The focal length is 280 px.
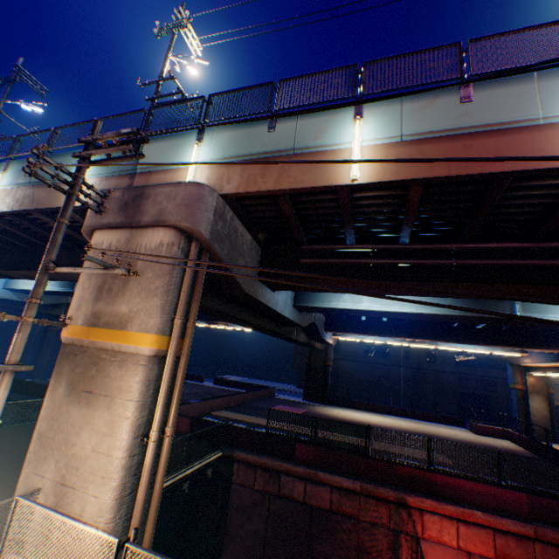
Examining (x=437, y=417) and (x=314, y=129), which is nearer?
(x=314, y=129)

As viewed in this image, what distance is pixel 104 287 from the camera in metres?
7.56

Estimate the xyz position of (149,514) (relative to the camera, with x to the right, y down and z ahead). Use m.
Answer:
(-3.00, 5.45, 6.47)

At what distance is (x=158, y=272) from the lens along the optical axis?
7.17 meters

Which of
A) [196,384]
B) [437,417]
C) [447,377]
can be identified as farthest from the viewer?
[447,377]

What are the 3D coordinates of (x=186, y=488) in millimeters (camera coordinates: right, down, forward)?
(-3765, 8467, 11312)

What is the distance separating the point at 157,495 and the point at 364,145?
997cm

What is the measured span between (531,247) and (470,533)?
35.6ft

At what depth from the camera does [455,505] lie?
1086 cm

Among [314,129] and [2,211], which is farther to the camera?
[2,211]

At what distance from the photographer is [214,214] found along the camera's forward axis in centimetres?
795

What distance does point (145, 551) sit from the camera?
369 centimetres

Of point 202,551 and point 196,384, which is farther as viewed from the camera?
point 196,384

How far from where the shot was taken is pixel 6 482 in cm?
870

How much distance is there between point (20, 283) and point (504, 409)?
56234mm

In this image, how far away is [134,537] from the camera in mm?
3984

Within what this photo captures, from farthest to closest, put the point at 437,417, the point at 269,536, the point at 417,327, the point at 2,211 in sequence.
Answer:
the point at 437,417 > the point at 417,327 > the point at 269,536 > the point at 2,211

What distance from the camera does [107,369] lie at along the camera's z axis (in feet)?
22.4

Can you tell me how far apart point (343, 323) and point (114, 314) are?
70.0ft

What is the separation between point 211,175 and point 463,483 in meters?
15.1

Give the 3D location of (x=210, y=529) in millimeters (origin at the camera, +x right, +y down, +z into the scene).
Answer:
(-3291, 12010, 13414)

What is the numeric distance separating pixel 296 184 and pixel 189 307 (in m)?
4.50

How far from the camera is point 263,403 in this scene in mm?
28219
